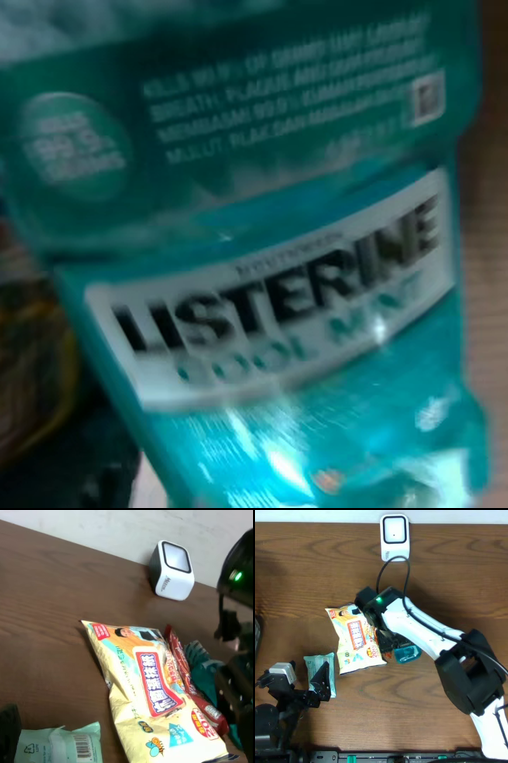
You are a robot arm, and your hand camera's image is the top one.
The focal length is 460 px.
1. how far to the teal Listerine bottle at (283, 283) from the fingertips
1.7 in
